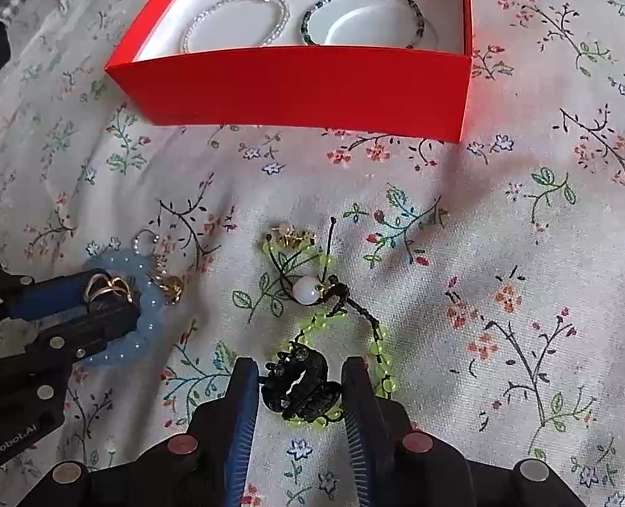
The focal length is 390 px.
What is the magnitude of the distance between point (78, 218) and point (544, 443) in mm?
264

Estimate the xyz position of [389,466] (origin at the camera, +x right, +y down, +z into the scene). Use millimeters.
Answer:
(16, 45, 72)

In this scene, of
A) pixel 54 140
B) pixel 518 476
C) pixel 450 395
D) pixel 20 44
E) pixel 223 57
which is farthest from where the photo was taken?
pixel 20 44

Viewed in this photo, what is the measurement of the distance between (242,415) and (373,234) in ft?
0.316

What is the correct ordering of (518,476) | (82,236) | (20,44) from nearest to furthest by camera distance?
(518,476) → (82,236) → (20,44)

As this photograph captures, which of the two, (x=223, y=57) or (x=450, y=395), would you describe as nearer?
(x=450, y=395)

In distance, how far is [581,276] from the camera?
132mm

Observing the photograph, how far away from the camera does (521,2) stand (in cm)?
18.5

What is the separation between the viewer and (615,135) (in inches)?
5.85

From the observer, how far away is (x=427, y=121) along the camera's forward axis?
16.5 centimetres

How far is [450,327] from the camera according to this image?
141 millimetres

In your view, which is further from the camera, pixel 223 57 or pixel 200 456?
pixel 223 57

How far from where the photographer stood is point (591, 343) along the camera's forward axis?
124mm

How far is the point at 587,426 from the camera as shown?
4.53 inches

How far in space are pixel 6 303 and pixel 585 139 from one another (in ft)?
0.980

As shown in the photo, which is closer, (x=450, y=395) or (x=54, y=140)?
(x=450, y=395)

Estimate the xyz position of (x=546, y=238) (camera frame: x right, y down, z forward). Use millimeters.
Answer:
(96, -7, 140)

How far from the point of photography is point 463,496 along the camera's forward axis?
59mm

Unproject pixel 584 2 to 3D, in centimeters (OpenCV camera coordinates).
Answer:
(18.3, -17.1, 17.3)

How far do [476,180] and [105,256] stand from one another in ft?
0.641

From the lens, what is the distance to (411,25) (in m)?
0.163

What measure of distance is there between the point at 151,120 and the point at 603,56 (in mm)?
282

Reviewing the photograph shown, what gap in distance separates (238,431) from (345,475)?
0.231ft
